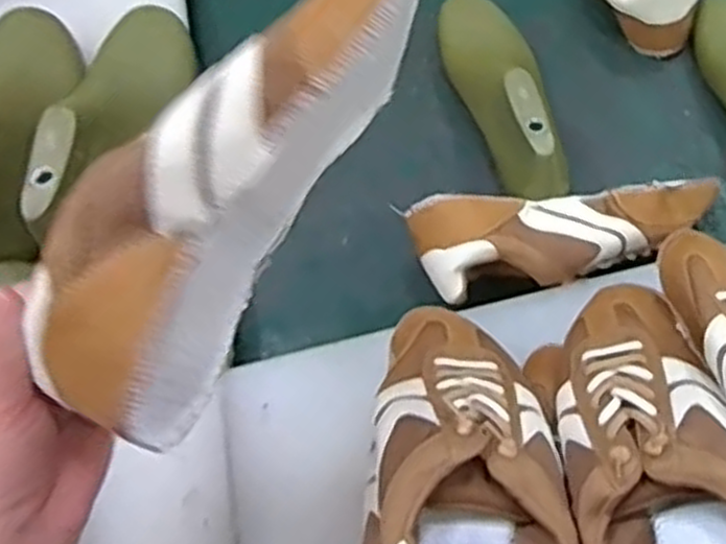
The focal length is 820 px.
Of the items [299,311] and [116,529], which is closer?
[116,529]

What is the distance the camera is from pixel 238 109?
32.7cm

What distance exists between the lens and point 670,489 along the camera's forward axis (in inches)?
17.02

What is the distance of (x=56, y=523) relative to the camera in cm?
38.1

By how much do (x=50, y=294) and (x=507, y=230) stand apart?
0.337m

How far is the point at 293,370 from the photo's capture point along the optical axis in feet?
1.987

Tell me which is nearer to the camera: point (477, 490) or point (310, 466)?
point (477, 490)

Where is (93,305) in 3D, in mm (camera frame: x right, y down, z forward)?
(-93, 11, 327)

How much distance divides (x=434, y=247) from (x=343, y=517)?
0.641ft

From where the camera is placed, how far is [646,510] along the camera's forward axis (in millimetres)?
443

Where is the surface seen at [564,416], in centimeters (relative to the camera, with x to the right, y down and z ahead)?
(12.3, 8.7, 48.3)

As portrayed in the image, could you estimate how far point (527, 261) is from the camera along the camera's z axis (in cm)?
58.5

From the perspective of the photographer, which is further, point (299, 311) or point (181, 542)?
point (299, 311)

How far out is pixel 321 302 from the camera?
2.240 feet

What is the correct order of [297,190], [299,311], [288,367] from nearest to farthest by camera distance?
[297,190], [288,367], [299,311]

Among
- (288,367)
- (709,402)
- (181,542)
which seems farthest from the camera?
(288,367)

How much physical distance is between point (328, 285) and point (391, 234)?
0.229ft

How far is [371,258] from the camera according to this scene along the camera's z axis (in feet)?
2.300

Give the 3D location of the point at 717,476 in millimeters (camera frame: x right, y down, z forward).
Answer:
(189, 110, 414)

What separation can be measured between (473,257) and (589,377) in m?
0.138

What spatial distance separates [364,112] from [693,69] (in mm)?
481

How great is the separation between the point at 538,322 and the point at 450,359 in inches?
4.27

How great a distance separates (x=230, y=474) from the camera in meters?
0.573
